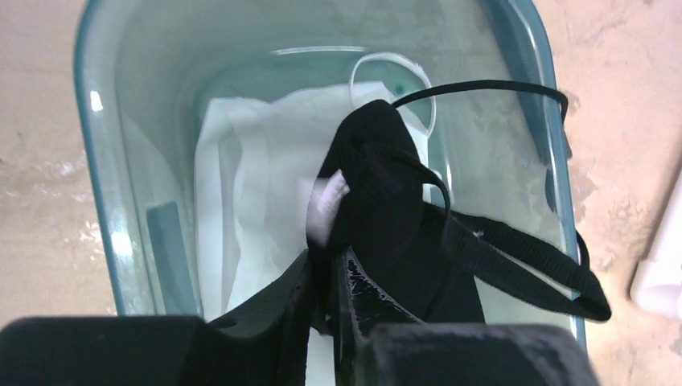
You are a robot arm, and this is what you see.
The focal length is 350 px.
Prompt: Give the depth of pixel x=507, y=244 relative to the camera. (in mm) No need to be exact.
Response: 199 mm

Prompt: what is distance of pixel x=195, y=16 to the camera
(in mm) No need to be exact.
Response: 222 mm

Prompt: Checking: how far is pixel x=458, y=182 from pixel x=37, y=84 in mm? No need to be exact.
Response: 292 mm

